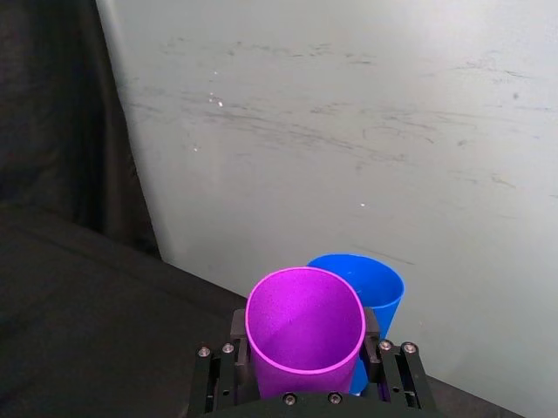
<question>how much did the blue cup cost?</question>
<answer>Can't tell the blue cup's price from a photo.</answer>
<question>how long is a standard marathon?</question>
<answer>About 42.2 km</answer>
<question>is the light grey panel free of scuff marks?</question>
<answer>No, it has dark scuffs and scratches on it.</answer>
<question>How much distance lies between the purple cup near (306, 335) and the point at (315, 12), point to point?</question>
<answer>50.8 centimetres</answer>
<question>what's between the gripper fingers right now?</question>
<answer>A purple cup looks to be between the fingers.</answer>
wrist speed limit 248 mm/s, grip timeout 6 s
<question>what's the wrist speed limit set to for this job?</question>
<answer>The wrist speed limit is 248 mm/s.</answer>
